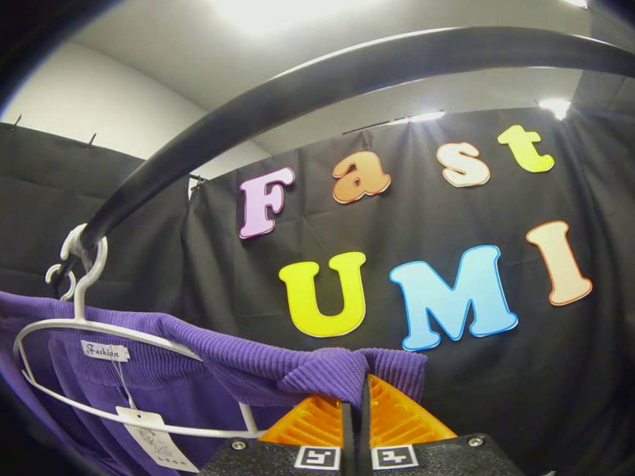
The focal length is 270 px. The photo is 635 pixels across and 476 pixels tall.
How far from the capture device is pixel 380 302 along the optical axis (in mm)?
728

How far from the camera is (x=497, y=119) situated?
808 millimetres

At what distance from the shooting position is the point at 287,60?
5.145ft

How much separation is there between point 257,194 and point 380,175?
1.810 ft

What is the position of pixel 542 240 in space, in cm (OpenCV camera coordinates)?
(67.2, -0.3, 58.5)

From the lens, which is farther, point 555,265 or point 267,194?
point 267,194

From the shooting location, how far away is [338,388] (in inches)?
4.10

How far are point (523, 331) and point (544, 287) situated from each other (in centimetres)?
16.3

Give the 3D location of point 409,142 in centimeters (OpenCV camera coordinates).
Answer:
(34.8, -43.1, 93.2)

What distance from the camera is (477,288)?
2.034 ft

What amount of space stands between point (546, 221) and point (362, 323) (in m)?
0.696

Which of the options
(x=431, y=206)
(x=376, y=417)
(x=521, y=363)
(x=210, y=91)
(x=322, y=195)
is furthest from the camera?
(x=210, y=91)

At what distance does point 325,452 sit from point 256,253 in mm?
999

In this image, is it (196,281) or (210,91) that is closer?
(196,281)

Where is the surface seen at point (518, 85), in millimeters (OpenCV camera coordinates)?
(1896, -1831, 1619)

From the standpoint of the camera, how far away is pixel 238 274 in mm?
1020

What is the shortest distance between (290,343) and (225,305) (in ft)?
1.132

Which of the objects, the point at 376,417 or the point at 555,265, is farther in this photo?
the point at 555,265

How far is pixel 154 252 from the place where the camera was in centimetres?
116.8

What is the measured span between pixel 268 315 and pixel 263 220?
0.440m

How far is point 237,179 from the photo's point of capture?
1255 mm

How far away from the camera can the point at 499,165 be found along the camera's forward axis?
2.432ft

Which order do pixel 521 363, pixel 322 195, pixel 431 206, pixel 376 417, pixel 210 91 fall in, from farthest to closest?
pixel 210 91 > pixel 322 195 > pixel 431 206 > pixel 521 363 > pixel 376 417
